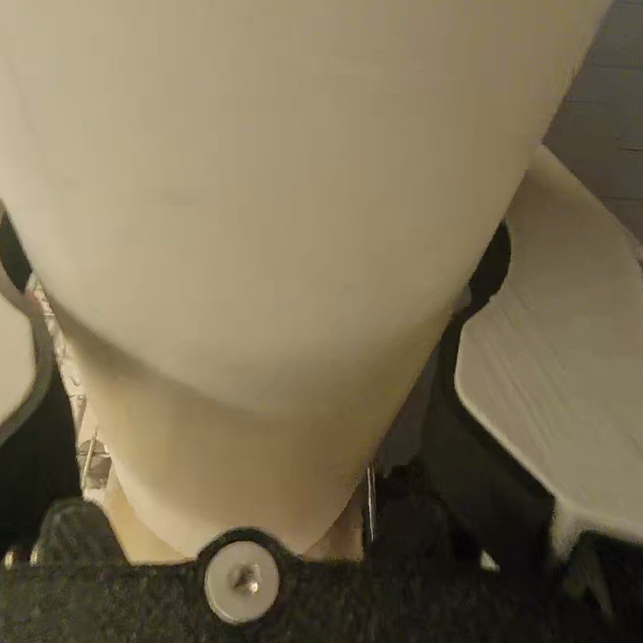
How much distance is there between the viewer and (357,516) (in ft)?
0.66

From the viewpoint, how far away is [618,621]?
0.06 metres

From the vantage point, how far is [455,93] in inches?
2.09

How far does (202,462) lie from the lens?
0.12 metres

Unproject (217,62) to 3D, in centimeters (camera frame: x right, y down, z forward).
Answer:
(-0.8, -2.0, 4.6)

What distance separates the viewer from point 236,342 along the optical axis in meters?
0.08

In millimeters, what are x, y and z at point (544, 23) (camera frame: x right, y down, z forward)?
(18, -25, 51)

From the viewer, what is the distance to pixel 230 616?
0.187 feet

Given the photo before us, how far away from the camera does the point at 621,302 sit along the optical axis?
89 millimetres

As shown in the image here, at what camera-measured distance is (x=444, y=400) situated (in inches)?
3.12

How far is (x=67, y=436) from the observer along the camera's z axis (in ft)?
0.26
